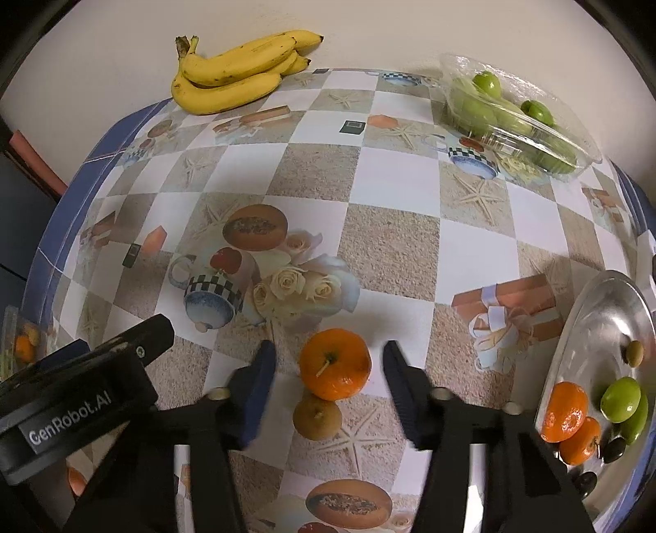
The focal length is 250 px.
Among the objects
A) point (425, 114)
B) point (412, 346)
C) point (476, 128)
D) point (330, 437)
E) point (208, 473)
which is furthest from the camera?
point (425, 114)

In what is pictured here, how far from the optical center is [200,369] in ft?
0.489

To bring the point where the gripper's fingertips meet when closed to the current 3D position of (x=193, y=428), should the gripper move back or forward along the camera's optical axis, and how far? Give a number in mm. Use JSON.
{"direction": "back", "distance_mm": 71}

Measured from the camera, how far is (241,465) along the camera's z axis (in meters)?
0.124

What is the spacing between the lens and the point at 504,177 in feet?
0.563

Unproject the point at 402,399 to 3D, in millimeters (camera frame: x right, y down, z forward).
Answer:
(30, 46, 88)

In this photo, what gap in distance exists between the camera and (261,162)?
0.664ft

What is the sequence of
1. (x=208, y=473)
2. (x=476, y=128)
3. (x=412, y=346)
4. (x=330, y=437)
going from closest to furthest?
1. (x=208, y=473)
2. (x=330, y=437)
3. (x=412, y=346)
4. (x=476, y=128)

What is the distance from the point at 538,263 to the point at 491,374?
9.6cm

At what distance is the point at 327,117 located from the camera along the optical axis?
217 mm

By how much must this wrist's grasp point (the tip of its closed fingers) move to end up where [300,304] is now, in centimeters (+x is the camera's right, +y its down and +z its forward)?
(-1.8, -2.2, 2.7)

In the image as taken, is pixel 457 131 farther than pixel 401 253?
Yes

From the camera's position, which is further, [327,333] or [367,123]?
[367,123]

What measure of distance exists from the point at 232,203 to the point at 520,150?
281 mm

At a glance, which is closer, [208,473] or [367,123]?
[208,473]

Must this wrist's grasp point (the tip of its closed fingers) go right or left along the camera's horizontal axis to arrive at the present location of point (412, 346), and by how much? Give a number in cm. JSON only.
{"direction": "right", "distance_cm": 5.0}

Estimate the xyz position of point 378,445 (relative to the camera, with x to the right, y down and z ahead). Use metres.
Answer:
(0.030, 0.095, 0.122)

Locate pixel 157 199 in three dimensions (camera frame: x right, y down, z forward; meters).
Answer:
(-0.178, -0.087, 0.210)

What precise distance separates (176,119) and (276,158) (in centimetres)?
24.5

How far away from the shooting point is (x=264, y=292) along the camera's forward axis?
0.162 metres

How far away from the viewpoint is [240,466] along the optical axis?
0.124 m

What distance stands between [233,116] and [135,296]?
0.236 meters

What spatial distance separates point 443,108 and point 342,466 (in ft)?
1.127

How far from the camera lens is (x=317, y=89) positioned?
0.808 feet

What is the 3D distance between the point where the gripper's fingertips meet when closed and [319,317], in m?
0.028

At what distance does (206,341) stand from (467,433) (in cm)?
15.9

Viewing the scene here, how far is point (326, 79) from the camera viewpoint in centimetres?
25.6
